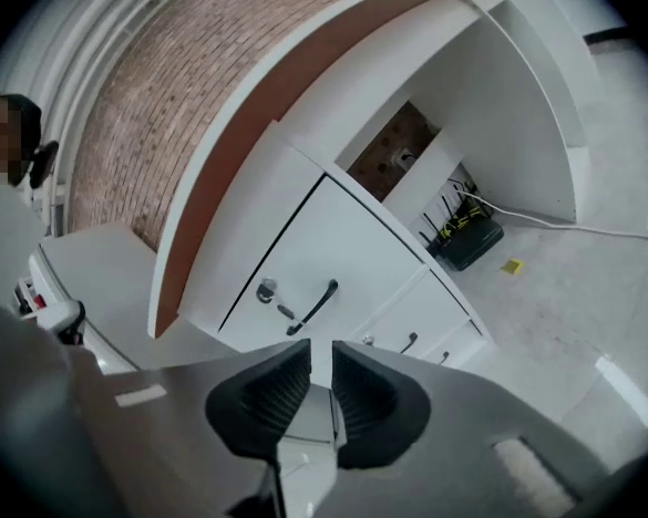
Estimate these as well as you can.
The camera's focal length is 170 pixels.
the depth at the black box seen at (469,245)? roughly 60.9 cm
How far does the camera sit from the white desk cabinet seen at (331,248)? roughly 20.1 cm
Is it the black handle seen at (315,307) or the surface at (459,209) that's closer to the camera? the black handle seen at (315,307)
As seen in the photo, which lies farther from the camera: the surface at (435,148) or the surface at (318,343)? the surface at (435,148)
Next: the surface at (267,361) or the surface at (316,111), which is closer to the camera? the surface at (267,361)
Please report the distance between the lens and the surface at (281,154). roughly 15.7 cm
